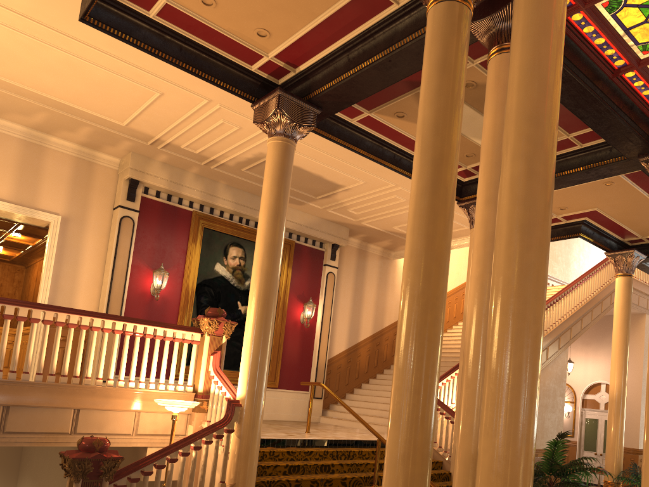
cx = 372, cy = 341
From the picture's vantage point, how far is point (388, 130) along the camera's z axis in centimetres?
820

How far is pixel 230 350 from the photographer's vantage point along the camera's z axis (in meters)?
11.8

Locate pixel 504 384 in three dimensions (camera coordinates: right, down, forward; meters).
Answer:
(0.83, 0.26, 3.36)

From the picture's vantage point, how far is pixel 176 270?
1105cm

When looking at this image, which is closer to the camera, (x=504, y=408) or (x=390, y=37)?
(x=504, y=408)

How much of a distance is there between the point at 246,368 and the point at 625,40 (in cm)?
547

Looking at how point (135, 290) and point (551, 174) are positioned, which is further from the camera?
point (135, 290)

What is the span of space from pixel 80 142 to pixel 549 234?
9452 mm

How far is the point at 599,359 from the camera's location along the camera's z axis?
18.9 meters

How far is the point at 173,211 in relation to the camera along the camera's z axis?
11012 mm

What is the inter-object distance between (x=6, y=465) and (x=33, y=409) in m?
9.36

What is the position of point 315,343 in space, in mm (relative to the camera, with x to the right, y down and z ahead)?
(-1274, 40, 13353)

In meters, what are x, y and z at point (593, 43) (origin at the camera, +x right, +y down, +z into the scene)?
(2.35, -3.17, 5.86)

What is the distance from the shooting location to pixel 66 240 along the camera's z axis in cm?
993

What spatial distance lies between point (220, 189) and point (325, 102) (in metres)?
4.96

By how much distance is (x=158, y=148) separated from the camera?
9794mm

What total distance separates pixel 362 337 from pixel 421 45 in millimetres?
9511

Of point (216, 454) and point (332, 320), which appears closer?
point (216, 454)

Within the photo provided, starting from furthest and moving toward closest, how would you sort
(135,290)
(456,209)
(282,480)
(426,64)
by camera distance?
(456,209), (135,290), (282,480), (426,64)

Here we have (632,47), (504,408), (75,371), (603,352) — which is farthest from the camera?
(603,352)

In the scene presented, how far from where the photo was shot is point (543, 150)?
349 centimetres

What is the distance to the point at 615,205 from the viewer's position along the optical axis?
1031 cm

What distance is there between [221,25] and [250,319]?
331cm
